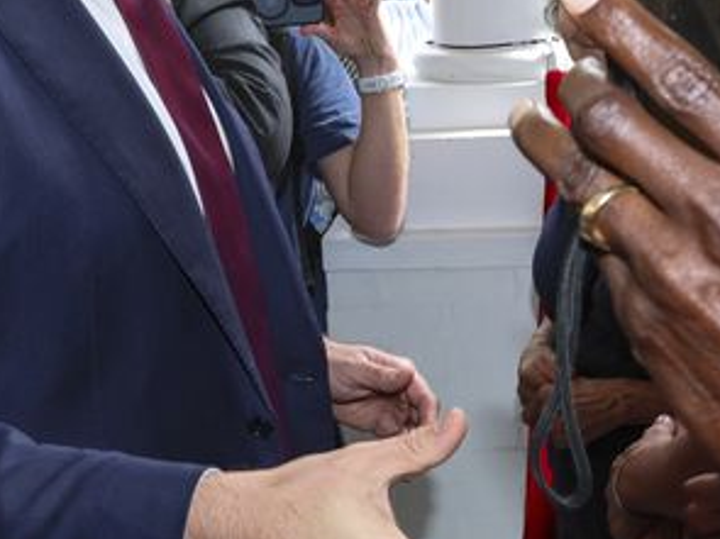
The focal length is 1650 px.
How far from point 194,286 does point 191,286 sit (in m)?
0.01

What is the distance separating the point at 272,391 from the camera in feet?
5.44

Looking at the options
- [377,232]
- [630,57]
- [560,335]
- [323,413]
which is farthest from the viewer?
[377,232]

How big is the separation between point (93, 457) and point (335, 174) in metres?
2.05

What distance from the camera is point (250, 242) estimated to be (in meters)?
1.68

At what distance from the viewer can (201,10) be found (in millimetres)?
2506

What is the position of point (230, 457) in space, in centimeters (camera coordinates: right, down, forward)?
(-12, 17, 157)

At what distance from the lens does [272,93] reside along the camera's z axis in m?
2.60

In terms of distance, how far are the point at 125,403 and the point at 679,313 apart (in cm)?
86

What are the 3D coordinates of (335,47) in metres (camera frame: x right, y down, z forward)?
(-0.05, -0.43, 3.20)

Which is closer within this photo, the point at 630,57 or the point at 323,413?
the point at 630,57

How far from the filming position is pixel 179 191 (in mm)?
1500

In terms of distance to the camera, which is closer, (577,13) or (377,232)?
(577,13)

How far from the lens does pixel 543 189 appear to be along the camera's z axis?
3.42 meters

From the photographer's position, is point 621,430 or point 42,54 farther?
point 621,430

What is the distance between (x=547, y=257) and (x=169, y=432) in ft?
2.55

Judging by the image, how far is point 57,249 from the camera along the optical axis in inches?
56.4

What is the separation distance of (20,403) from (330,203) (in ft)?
6.31

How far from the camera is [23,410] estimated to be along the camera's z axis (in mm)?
1453

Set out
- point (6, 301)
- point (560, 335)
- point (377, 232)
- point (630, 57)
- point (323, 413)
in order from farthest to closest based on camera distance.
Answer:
point (377, 232)
point (323, 413)
point (6, 301)
point (560, 335)
point (630, 57)

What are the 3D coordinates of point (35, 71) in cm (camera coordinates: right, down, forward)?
(-29, -18, 146)

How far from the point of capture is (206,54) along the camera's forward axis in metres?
2.56

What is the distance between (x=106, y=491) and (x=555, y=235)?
937 millimetres
